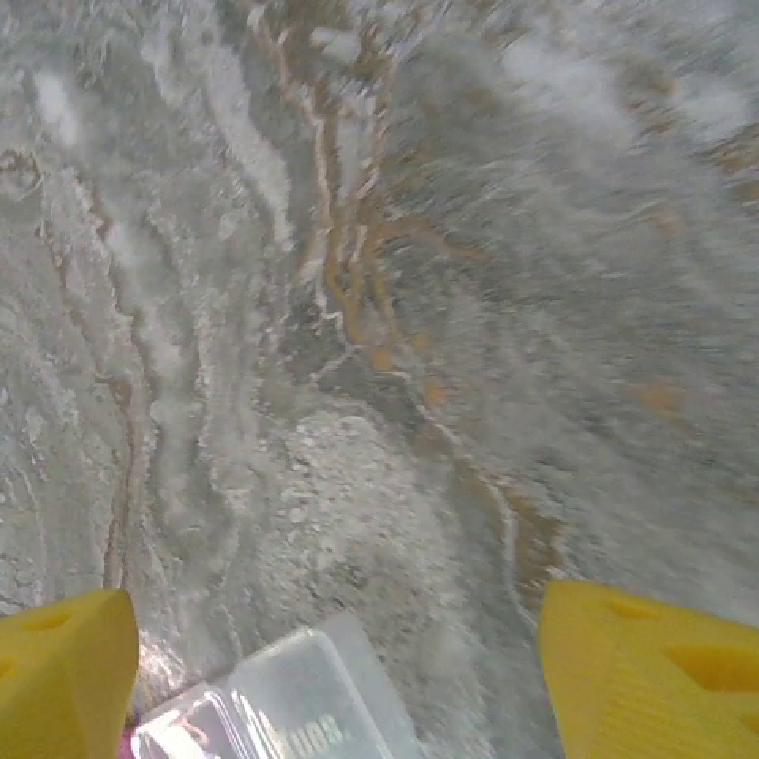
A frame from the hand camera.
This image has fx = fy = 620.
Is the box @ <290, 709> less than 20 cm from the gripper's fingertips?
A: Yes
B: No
A
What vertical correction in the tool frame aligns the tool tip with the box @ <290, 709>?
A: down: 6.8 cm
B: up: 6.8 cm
A
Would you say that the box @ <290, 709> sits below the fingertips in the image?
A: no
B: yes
B
